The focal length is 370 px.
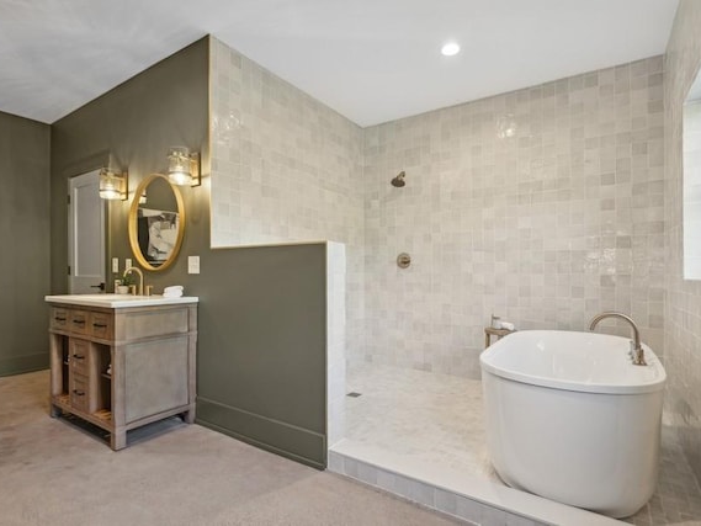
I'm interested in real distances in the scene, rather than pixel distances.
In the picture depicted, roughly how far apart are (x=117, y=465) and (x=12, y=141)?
3.83 m

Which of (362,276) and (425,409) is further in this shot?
(362,276)

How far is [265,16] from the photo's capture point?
240cm

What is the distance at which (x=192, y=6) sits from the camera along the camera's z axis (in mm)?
2320

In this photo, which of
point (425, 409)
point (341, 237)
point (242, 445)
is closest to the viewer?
point (242, 445)

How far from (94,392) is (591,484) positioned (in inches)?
110

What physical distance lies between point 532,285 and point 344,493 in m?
2.34

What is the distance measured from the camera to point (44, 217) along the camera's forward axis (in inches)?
166

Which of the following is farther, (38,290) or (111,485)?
(38,290)

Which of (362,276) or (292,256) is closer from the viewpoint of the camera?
(292,256)

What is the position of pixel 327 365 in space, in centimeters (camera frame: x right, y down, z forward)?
(-13, 57, 205)

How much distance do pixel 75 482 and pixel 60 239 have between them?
10.3ft

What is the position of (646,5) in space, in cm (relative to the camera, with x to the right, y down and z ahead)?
(181, -158, 221)

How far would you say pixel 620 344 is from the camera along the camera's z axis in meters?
2.45

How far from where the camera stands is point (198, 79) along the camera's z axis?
2.68 metres

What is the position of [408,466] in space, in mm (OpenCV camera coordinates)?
(295, 1030, 1849)

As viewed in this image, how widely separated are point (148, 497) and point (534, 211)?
334 centimetres

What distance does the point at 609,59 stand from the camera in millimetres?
2780

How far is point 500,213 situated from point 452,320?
1.12 metres

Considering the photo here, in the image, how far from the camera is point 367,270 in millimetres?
4180

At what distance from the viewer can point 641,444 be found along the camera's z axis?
1452 millimetres

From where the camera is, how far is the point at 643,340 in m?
2.74

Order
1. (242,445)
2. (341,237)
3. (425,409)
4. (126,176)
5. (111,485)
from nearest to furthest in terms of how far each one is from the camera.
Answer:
(111,485) → (242,445) → (425,409) → (126,176) → (341,237)
